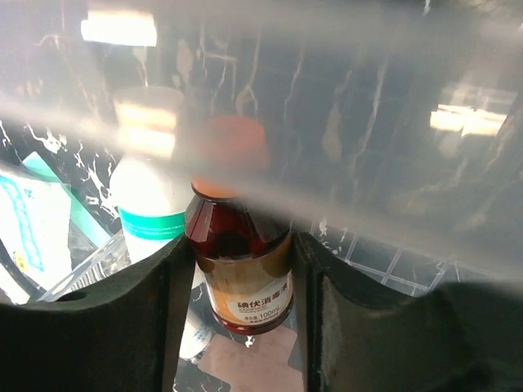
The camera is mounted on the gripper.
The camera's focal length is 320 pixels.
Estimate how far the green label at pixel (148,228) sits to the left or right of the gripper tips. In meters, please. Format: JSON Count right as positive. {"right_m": -0.044}
